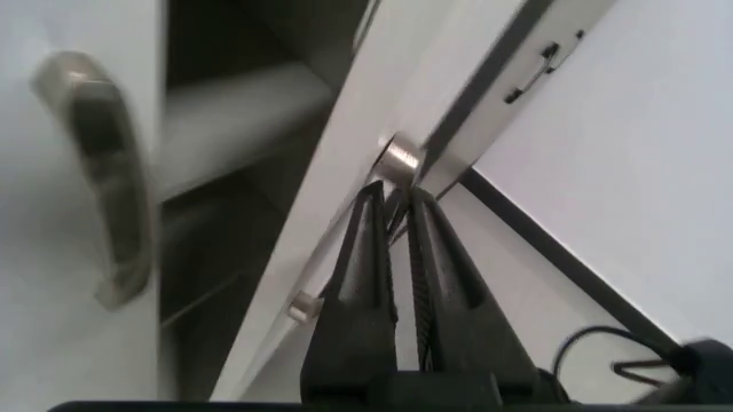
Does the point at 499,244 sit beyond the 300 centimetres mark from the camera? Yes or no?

No.

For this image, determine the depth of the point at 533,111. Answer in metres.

1.147 metres.

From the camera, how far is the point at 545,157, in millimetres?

1186 millimetres.

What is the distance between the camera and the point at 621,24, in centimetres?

93.5 centimetres.

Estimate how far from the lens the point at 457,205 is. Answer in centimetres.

131.3 centimetres.

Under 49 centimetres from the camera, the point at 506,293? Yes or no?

No.

